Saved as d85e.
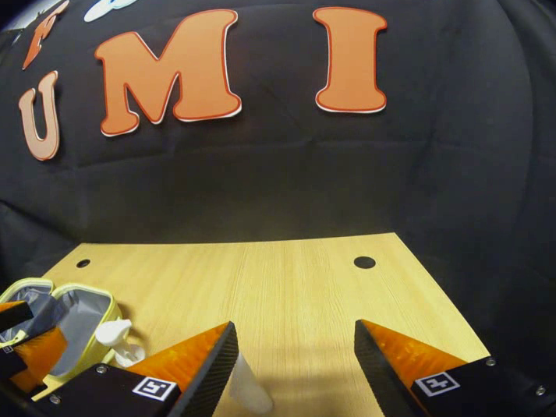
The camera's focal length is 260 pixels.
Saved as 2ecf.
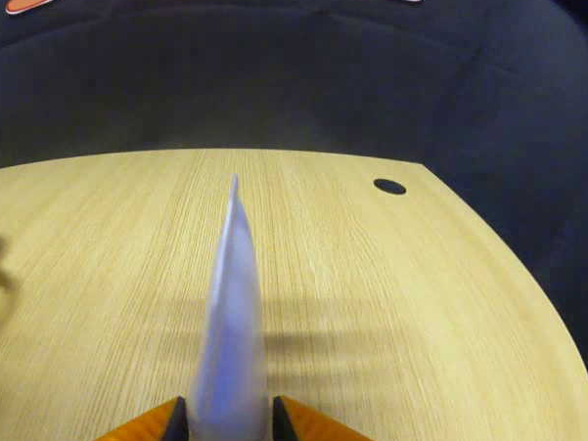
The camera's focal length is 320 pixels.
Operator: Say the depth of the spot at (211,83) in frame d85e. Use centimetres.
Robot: The depth is 44.7 cm.
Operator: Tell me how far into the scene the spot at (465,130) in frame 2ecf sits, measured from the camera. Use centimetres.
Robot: 54.0 cm.
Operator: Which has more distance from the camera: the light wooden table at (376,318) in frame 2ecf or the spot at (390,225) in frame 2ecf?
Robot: That would be the spot at (390,225) in frame 2ecf.
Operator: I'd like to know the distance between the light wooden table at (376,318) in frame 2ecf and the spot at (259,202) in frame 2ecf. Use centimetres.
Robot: About 22.1 cm.
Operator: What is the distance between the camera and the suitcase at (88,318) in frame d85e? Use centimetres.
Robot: It's about 37.4 cm away.
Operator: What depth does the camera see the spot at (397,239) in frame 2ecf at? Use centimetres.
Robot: I'd say 35.8 cm.
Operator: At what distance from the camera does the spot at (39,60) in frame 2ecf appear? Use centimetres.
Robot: That's 33.7 cm.
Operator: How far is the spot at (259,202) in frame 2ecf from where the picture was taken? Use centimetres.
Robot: 39.9 cm or so.
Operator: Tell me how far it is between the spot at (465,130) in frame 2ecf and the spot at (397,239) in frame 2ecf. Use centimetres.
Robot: approx 37.2 cm
